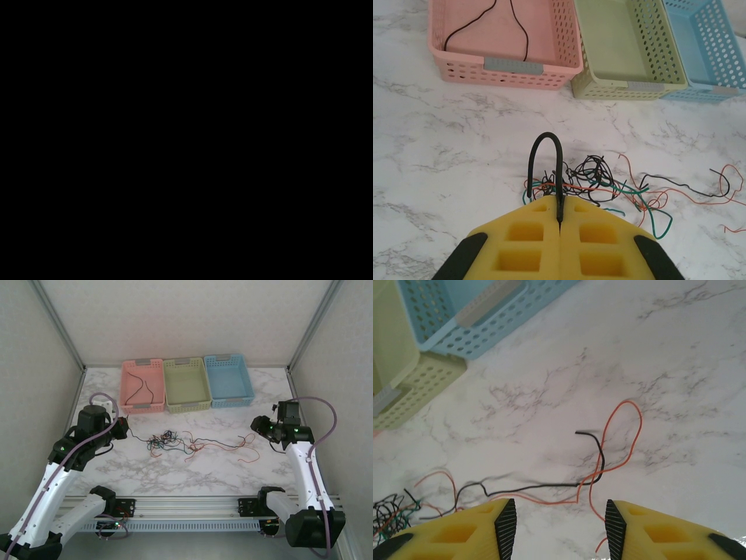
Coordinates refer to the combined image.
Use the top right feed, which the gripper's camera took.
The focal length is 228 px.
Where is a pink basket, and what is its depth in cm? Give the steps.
Location: (513, 65)
Edge pixels: (428, 44), (580, 44)
Span in pixels = 580 - 428 = 152 px
Real span ≈ 21.1 cm
Depth = focal length · real span / span in pixels = 228 · 21.1 / 152 = 31.7 cm
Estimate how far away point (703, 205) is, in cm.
45.7
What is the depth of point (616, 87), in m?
0.359
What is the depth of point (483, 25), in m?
0.395
